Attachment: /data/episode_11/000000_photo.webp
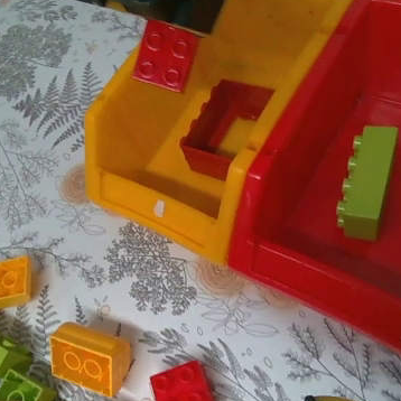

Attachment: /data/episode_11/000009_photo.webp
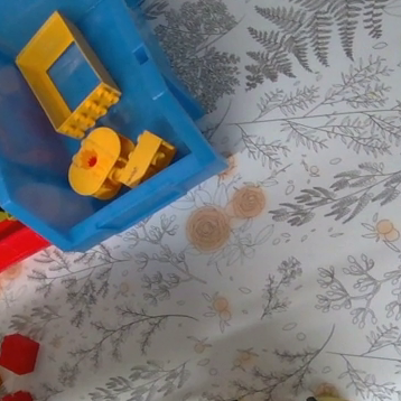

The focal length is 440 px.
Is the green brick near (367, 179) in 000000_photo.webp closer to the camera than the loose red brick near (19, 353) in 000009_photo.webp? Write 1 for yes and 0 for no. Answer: 1
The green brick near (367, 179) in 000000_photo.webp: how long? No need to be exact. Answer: ~0.07 meters
